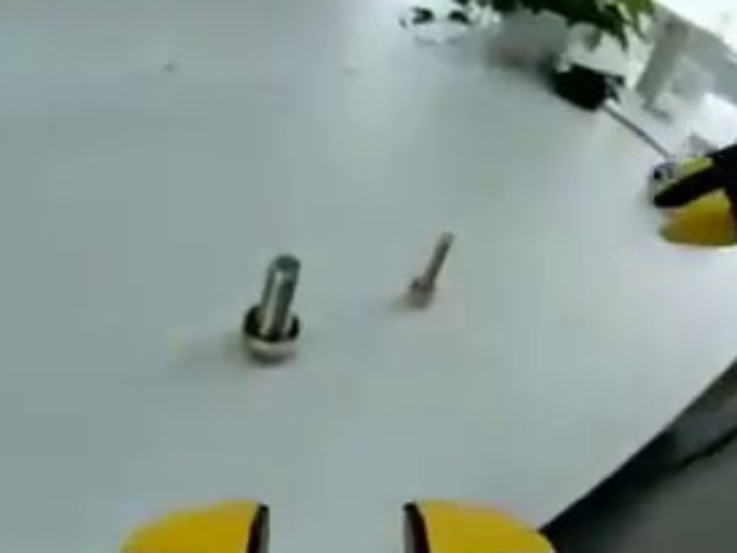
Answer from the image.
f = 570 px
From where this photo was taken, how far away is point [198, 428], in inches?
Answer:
11.5 inches
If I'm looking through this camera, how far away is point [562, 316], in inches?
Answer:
18.2 inches
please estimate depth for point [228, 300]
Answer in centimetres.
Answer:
36.9 centimetres
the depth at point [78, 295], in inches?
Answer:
13.1 inches
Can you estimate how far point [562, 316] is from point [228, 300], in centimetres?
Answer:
27.5 centimetres
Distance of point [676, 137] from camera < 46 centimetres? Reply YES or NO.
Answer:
NO
